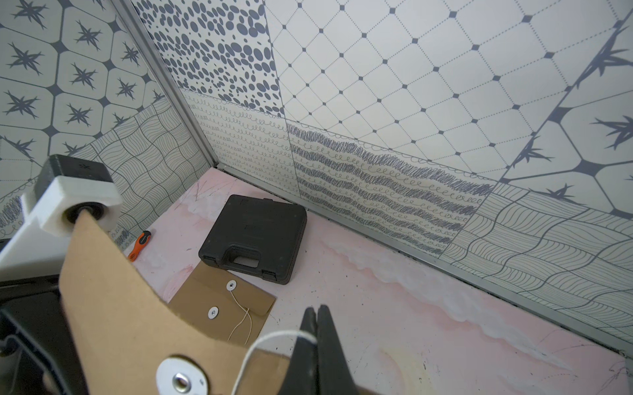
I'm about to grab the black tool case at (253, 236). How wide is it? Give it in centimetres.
23.6 centimetres, roughly.
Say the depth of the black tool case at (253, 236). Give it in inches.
The camera is 21.8 inches from the black tool case at (253, 236).
